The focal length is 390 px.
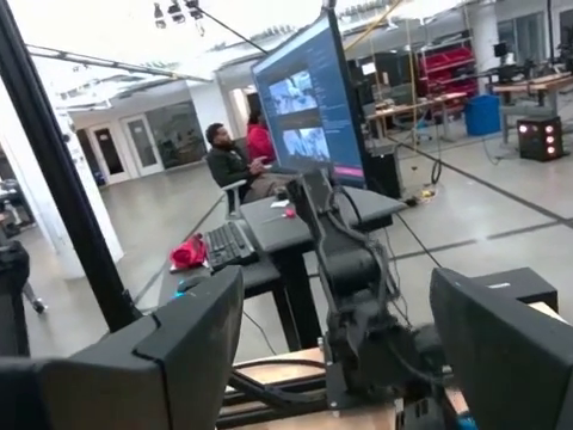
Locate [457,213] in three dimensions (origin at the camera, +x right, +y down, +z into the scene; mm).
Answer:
(1578, -17, 3506)

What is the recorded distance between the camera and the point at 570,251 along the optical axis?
248.5 cm

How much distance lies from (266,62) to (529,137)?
4.21 meters

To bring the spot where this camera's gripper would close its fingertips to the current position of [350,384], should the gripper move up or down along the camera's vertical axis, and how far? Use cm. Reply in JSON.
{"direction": "down", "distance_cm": 27.5}

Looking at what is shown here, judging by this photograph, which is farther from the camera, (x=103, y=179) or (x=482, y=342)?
(x=103, y=179)

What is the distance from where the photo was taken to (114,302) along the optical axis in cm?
62.1

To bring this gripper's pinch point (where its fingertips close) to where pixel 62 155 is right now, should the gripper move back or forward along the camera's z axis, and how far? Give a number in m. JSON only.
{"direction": "forward", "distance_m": 0.455}

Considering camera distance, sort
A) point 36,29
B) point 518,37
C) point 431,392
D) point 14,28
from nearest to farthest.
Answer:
point 431,392
point 14,28
point 36,29
point 518,37

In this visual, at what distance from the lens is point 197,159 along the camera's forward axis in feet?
18.18

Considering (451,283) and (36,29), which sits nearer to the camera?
(451,283)

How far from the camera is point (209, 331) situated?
0.08 m

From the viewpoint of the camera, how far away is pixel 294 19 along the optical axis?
197.87 inches

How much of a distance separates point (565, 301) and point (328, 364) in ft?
6.43

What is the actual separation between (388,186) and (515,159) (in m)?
1.76

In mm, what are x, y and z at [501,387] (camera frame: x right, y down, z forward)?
(42, 33, 73)

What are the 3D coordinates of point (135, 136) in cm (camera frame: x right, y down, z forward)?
(-204.8, -106.2, 533.9)

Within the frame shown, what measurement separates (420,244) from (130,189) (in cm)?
414.8

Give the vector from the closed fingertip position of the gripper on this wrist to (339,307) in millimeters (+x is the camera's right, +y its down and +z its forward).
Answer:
(47, 88, 337)

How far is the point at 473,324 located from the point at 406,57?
5918mm

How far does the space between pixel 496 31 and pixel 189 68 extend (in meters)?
4.24

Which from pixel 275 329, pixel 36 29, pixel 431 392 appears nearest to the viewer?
pixel 431 392

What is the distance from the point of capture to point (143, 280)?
11.713ft

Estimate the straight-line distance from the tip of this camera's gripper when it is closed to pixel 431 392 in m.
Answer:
0.39

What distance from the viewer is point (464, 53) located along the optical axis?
212.73 inches

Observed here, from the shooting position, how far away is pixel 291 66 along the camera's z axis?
1.11m

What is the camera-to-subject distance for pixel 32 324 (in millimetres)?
3280
